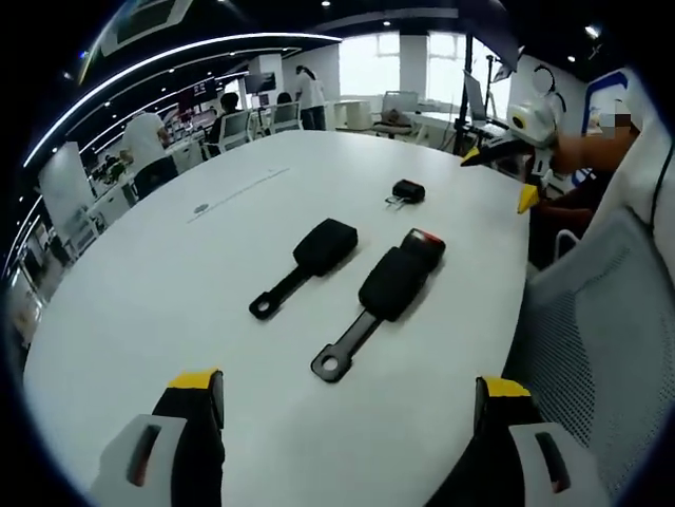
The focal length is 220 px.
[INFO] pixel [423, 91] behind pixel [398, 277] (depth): 103 inches
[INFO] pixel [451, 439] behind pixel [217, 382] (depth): 2 inches
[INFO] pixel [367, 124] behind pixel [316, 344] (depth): 116 inches
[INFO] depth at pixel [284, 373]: 7 inches
